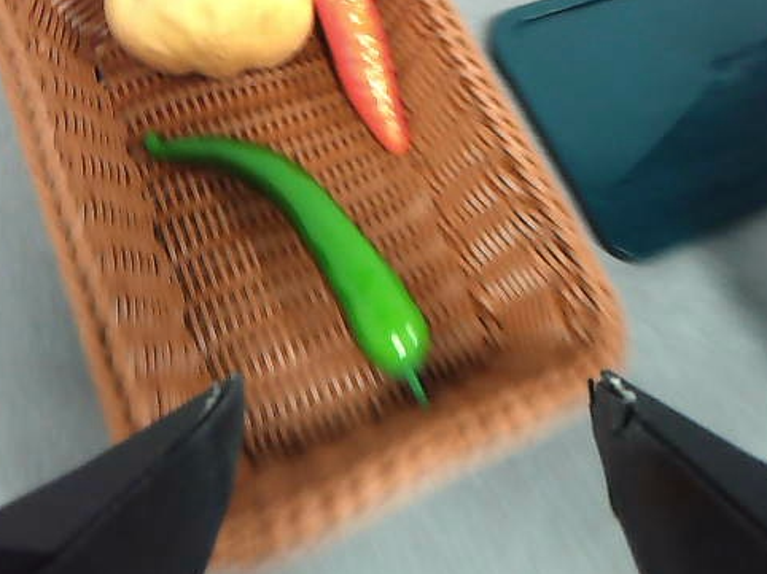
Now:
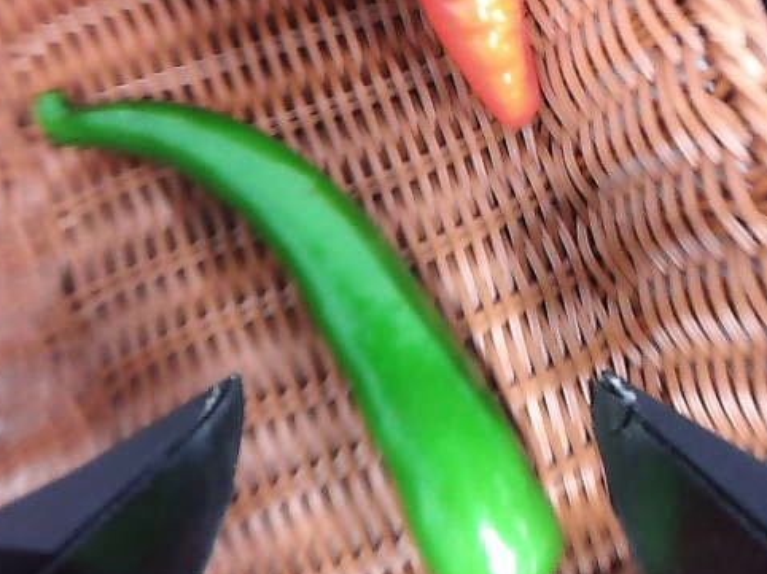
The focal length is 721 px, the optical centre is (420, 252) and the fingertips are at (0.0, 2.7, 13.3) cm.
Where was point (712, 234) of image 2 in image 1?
[491, 190]
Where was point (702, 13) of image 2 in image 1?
[472, 88]
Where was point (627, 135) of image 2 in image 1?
[450, 152]
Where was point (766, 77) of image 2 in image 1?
[502, 113]
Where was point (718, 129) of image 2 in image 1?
[487, 139]
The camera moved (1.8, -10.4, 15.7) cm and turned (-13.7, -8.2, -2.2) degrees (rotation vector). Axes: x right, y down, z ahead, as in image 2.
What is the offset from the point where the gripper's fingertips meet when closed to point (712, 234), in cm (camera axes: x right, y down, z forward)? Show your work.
Same point in image 1: (491, 190)
Lens distortion: small
Without the rotation = (491, 190) rotated by (13.7, 8.2, 2.2) degrees = (610, 10)
Parallax in y = 10 − 234 = -224 px
Pixels from centre = 10 − 252 = -242 px
Depth = (focal length × move down − pixels from centre × move ahead) ÷ parallax = (721 × (-10.4) − (-242) × 15.7) ÷ (-224) = (-7498.4 − (-3799.4)) ÷ (-224) = -3699 ÷ (-224) = 16.5 cm
Right of the camera = (x − centre x) × depth ÷ focal length = (712 − 420) × 16.5 ÷ 721 = 6.7 cm
Down from the camera = (y − centre y) × depth ÷ focal length = (234 − 252) × 16.5 ÷ 721 = -0.4 cm
From the fingertips = (right, down, depth) − fingertips = (6.7, -0.4, 16.5) − (0.0, 2.7, 13.3) = (6.7, -3.1, 3.2) cm
If I closed now, would that point be between the fingertips? no
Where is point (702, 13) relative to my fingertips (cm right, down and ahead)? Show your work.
Same point in image 1: (472, 88)
Lens distortion: small
Without the rotation = (472, 88) rotated by (13.7, 8.2, 2.2) degrees = (598, -110)
Parallax in y = -110 − 13 = -123 px
Pixels from centre = -110 − 252 = -362 px
Depth = (focal length × move down − pixels from centre × move ahead) ÷ parallax = (721 × (-10.4) − (-362) × 15.7) ÷ (-123) = (-7498.4 − (-5683.4)) ÷ (-123) = -1815 ÷ (-123) = 14.8 cm
Right of the camera = (x − centre x) × depth ÷ focal length = (702 − 420) × 14.8 ÷ 721 = 5.8 cm
Down from the camera = (y − centre y) × depth ÷ focal length = (13 − 252) × 14.8 ÷ 721 = -4.9 cm
From the fingertips = (right, down, depth) − fingertips = (5.8, -4.9, 14.8) − (0.0, 2.7, 13.3) = (5.8, -7.6, 1.5) cm
If I closed now, would that point be between the fingertips? no
